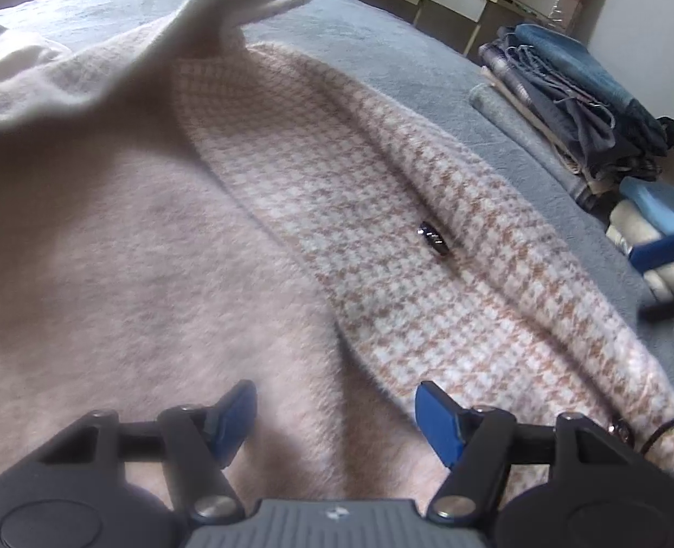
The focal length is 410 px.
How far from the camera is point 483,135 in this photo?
0.492 meters

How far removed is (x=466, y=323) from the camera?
21.7cm

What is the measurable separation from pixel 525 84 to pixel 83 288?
1.790 ft

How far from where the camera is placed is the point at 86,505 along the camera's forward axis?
0.059 meters

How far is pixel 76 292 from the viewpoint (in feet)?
0.613

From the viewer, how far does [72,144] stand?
0.812 ft

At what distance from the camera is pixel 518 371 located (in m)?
0.202

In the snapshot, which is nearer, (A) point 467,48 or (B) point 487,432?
(B) point 487,432

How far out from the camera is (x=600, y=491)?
0.061m

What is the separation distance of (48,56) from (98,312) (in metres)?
0.373

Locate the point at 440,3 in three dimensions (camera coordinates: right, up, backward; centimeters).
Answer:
(42.5, 112.2, -136.6)

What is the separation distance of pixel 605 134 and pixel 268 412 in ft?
1.541

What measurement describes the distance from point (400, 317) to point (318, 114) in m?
0.179

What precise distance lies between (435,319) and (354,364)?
0.168 ft

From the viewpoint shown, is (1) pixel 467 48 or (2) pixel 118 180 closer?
(2) pixel 118 180

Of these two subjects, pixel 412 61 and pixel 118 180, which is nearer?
pixel 118 180

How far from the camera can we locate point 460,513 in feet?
0.202

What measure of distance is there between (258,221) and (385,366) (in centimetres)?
11.2

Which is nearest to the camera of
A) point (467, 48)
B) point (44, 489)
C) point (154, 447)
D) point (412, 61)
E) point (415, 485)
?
point (44, 489)

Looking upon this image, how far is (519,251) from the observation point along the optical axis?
0.768 feet

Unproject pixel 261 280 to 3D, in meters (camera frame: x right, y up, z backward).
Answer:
(-0.040, -0.003, -0.212)

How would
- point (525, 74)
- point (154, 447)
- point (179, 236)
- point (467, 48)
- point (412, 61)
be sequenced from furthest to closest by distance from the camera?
point (467, 48)
point (412, 61)
point (525, 74)
point (179, 236)
point (154, 447)

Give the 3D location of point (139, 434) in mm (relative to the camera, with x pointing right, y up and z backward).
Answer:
(-52, -41, -91)
